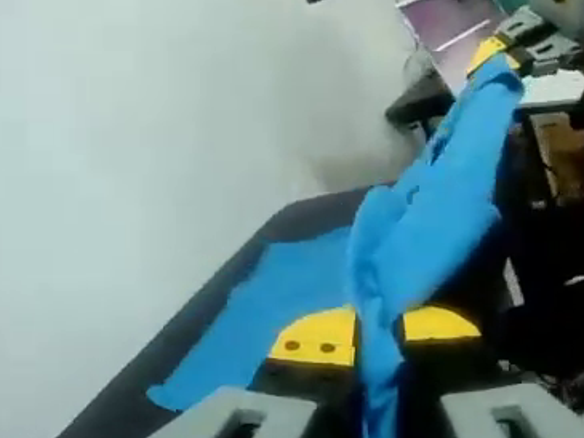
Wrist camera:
- Point 269,21 vs point 128,165: is the first one farther from the camera? Write 1 for yes and 0 for no.
- 1
- need distance point 304,69 to point 128,165
- 721 millimetres.
- How far is point 237,127 from where the picture was taken?
- 972 millimetres.
